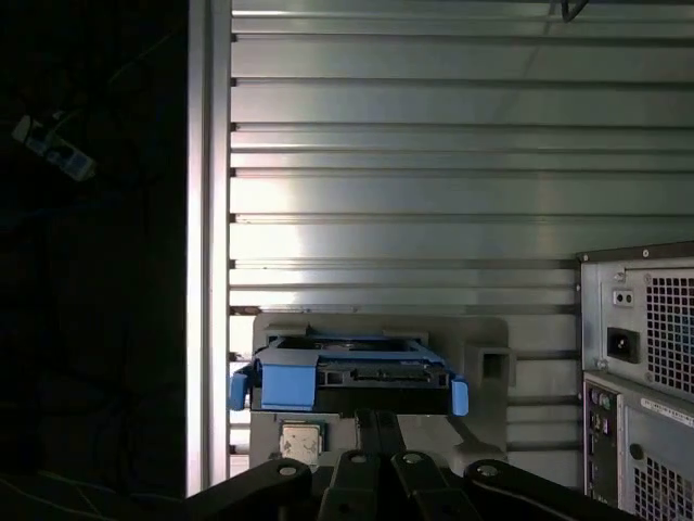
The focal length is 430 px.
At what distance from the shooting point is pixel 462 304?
0.37 metres

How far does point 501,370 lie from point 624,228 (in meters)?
0.17

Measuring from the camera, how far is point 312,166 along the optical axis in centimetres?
37.1

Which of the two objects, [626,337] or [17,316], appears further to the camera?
[17,316]

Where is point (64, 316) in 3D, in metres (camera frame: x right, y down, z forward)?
(-0.771, 0.137, 1.158)

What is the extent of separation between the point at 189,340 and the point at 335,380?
19.9cm

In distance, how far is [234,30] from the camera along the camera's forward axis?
371 millimetres

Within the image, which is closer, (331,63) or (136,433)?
(331,63)

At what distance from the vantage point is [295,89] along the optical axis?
37.2 centimetres

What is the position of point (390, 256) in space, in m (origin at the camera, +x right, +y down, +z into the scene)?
(0.038, -0.008, 0.371)

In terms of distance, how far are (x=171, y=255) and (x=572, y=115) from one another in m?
1.06

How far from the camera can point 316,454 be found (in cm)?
34.4

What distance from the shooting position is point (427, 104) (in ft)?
1.23

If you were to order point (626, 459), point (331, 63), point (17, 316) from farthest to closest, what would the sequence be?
1. point (17, 316)
2. point (331, 63)
3. point (626, 459)

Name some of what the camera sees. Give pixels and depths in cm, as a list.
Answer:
- processor chip (301, 441): 34.4 cm
- pale grey fixture (489, 332): 36.6 cm
- disk (348, 373): 21.4 cm

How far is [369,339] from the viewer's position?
1.085 feet

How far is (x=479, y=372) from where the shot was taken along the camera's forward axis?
324 mm

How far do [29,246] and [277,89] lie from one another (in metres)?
1.12
